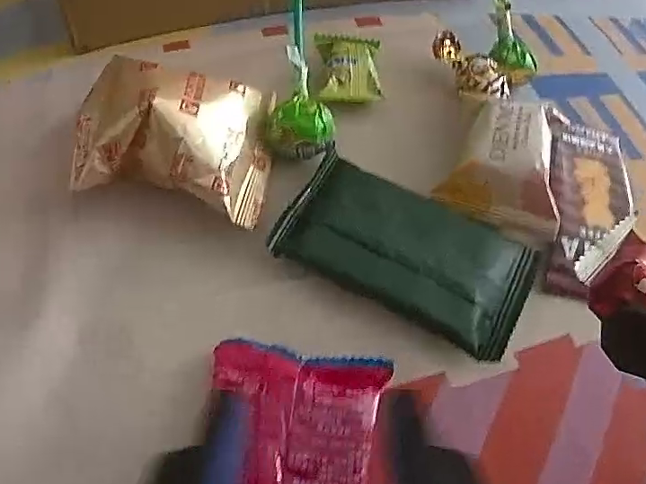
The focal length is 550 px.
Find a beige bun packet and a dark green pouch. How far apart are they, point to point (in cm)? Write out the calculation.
Beige bun packet: pixel (169, 136), depth ~ 17.7 cm
Dark green pouch: pixel (402, 267), depth ~ 18.3 cm
Gap across the image ~ 8.9 cm
Depth gap = 18.3 - 17.7 = 0.6 cm
Total distance = sqrt(gap across the image**2 + depth gap**2) = sqrt(8.9**2 + 0.6**2) = 8.9 cm
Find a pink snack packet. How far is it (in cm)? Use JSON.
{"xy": [299, 482], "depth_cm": 13.9}
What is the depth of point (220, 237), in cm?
19.5
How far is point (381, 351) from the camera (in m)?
0.18
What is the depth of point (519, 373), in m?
0.18
